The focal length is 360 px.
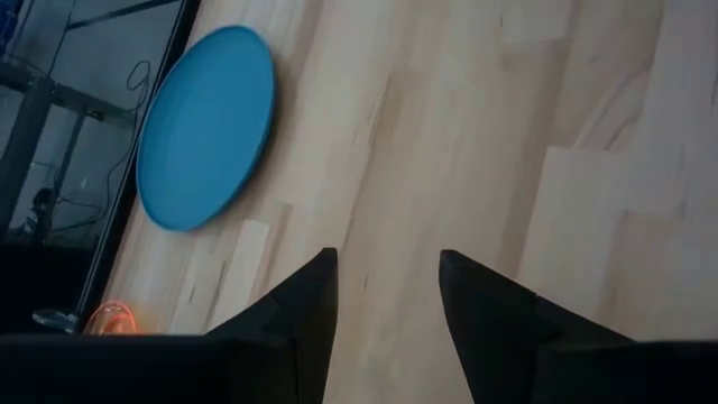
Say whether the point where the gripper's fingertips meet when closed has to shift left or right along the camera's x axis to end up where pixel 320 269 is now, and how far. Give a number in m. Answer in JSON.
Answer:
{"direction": "left", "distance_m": 0.020}

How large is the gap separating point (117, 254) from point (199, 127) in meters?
0.221

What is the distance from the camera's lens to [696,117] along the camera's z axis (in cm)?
20.0

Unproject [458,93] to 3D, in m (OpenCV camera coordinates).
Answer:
(0.075, -0.087, 0.281)

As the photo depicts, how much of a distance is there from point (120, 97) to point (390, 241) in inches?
21.33

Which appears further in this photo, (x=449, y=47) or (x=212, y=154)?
(x=212, y=154)

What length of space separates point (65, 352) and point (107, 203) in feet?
1.961

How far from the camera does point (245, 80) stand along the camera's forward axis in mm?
426

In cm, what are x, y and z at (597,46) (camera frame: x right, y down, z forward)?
(15.4, -10.4, 23.6)

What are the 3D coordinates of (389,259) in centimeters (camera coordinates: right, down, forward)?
(2.2, 4.2, 28.2)

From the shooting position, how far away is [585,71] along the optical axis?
0.776ft

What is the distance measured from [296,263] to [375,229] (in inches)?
3.35

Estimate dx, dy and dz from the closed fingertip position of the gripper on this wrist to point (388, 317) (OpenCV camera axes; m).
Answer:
(0.010, 0.064, 0.163)

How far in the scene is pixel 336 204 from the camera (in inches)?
12.64

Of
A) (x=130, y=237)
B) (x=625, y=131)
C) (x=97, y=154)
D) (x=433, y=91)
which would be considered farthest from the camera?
(x=97, y=154)

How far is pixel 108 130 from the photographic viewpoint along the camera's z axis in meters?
0.570

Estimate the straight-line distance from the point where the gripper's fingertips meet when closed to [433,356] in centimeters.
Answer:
16.7

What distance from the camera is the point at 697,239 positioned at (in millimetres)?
189

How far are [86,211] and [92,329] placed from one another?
0.576 ft

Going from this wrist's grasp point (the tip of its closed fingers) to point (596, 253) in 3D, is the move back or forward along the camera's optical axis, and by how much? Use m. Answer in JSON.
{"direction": "forward", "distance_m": 0.102}

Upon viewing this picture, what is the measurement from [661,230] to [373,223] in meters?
0.185

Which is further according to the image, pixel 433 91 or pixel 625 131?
pixel 433 91

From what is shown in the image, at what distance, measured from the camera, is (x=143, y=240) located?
1.565 feet

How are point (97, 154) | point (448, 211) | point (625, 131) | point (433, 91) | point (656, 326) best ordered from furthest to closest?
1. point (97, 154)
2. point (433, 91)
3. point (448, 211)
4. point (625, 131)
5. point (656, 326)

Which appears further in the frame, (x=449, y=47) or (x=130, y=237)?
(x=130, y=237)

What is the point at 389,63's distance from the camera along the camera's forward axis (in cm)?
32.4

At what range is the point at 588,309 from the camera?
0.682 ft
